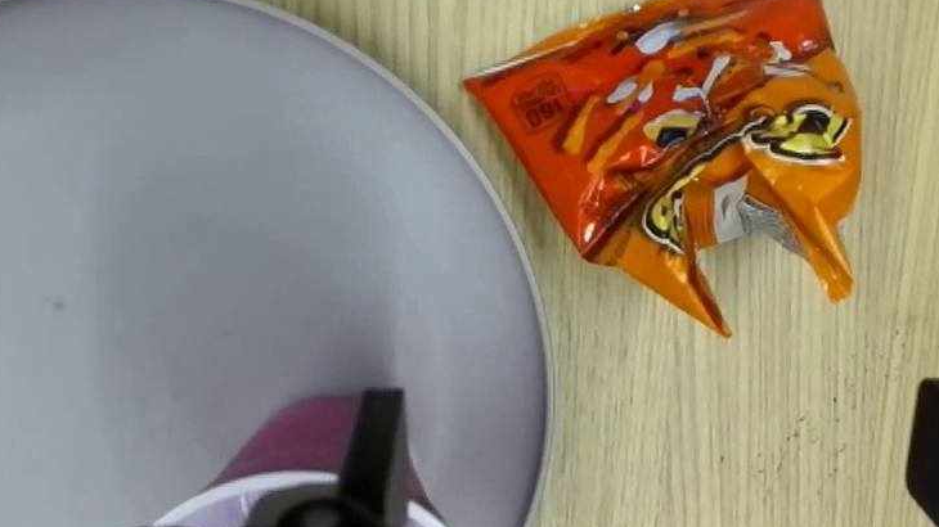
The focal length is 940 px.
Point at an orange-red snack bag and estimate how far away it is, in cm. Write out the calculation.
Pixel: (672, 111)
Opposite edges: (553, 212), (858, 112)
Span in pixels = sqrt((858 - 553)^2 + (212 - 112)^2) = 321 px
True span ≈ 9.0 cm
Distance from the camera = focal length * true span / span in pixels = 940 * 9.0 / 321 = 26.4 cm
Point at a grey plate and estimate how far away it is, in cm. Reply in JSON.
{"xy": [117, 226], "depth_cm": 30.4}
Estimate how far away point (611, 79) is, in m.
0.283
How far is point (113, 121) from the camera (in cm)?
29.8
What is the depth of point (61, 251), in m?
0.304
